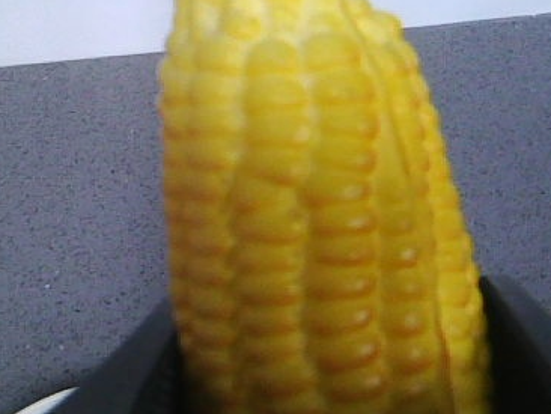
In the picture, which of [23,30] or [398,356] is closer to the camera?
[398,356]

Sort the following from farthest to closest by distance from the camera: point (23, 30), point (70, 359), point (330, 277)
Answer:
point (23, 30) → point (70, 359) → point (330, 277)

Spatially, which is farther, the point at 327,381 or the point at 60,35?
the point at 60,35

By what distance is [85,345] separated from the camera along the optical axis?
1.575 feet

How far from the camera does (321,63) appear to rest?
9.1 cm

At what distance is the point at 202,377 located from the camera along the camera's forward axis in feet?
0.323

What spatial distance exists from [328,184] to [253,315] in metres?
0.019

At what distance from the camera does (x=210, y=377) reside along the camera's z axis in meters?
0.097

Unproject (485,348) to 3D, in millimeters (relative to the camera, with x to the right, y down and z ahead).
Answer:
(29, 20, 104)

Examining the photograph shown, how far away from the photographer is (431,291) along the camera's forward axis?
0.310 feet

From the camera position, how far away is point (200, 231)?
0.095 m

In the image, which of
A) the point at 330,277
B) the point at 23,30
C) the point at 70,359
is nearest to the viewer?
the point at 330,277

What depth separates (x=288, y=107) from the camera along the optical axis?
90 mm

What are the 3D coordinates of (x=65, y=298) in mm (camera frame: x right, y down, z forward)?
(-134, 58, 500)

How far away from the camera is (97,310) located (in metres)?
0.493

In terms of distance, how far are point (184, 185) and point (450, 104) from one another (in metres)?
0.502

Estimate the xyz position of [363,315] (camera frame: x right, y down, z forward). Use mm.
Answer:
(11, 13, 90)

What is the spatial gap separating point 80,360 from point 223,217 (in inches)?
16.06

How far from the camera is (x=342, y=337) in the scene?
0.296 feet

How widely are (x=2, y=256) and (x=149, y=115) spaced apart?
146 mm
